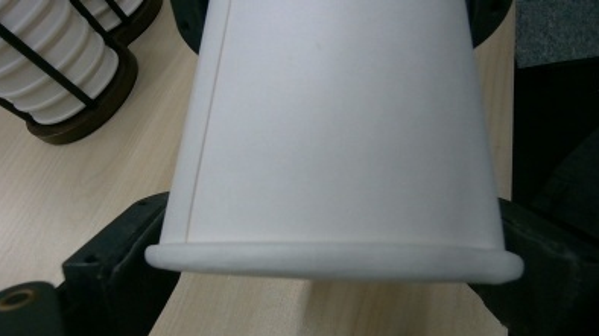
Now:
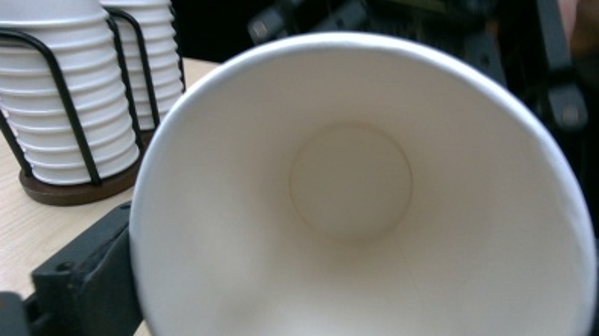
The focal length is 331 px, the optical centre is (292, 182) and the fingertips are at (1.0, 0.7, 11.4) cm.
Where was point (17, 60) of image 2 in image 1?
out of view
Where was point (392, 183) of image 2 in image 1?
out of view
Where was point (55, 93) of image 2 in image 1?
out of view
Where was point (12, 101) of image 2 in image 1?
out of view
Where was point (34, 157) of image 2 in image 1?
[22, 104]
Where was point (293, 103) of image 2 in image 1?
out of view
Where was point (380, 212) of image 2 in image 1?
out of view
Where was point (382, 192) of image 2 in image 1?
out of view
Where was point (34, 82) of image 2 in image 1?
out of view
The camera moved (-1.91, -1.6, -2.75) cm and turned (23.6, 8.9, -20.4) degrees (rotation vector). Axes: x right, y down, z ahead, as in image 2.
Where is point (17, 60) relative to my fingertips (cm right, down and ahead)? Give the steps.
Same point in image 1: out of view, so can't triangulate
Depth ≈ 21.4 cm
Right of the camera ≈ -17.9 cm
Down from the camera ≈ -8.0 cm
From the fingertips = (right, down, depth) - fingertips = (-17.9, -8.0, 21.4) - (1.0, 0.7, 11.4) = (-18.9, -8.7, 10.0) cm
If I closed now, would that point be between the fingertips? no
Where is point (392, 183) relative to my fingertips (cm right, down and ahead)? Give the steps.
Same point in image 1: out of view, so can't triangulate
Depth ≈ 11.1 cm
Right of the camera = (x - centre x) × depth / focal length = (392 - 292) × 11.1 / 331 = 3.4 cm
Down from the camera = (y - centre y) × depth / focal length = (183 - 182) × 11.1 / 331 = 0.0 cm
From the fingertips = (right, down, depth) - fingertips = (3.4, 0.0, 11.1) - (1.0, 0.7, 11.4) = (2.4, -0.7, -0.3) cm
If I closed now, would that point be between the fingertips? maybe
